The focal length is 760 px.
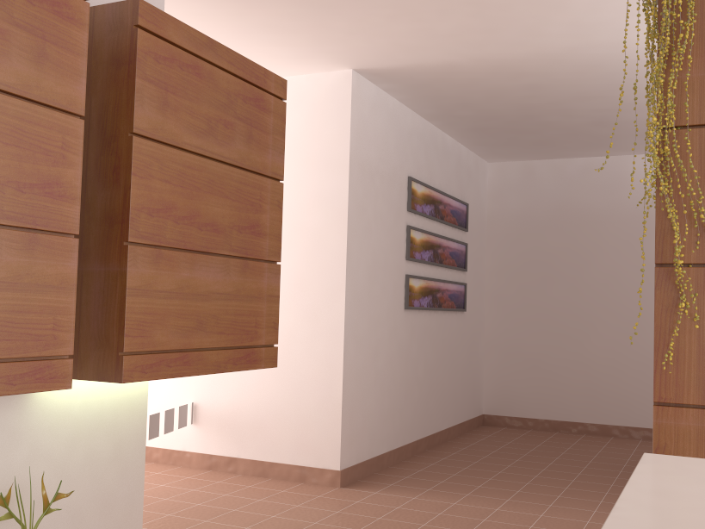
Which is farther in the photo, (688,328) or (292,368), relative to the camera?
(292,368)

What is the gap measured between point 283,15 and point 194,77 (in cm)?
133

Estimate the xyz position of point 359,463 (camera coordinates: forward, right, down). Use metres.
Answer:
(4.72, 0.04, 1.23)

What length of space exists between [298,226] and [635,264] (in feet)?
11.3

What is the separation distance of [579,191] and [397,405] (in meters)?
2.92

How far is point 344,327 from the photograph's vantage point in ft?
14.9

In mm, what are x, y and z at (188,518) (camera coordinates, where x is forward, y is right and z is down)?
(3761, -804, 1247)

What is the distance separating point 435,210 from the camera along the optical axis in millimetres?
5962

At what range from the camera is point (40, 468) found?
253cm

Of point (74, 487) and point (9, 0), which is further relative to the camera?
point (74, 487)

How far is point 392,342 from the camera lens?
17.1ft

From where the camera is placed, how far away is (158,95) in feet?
8.20

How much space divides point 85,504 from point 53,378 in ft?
2.65

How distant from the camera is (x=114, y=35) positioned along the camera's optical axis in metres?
2.46

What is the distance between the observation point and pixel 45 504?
2332mm

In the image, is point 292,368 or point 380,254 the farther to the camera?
point 380,254

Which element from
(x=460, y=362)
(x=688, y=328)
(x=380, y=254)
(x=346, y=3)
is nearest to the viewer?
(x=688, y=328)

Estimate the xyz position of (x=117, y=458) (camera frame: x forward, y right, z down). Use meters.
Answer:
(2.85, -0.87, 0.72)

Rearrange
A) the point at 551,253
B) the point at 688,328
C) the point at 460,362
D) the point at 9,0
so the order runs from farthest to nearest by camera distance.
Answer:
the point at 551,253, the point at 460,362, the point at 688,328, the point at 9,0

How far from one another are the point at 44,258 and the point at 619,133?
5.00 metres

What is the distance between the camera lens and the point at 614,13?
3.64 meters

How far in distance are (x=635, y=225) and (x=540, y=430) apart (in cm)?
203

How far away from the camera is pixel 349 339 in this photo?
4.60 meters
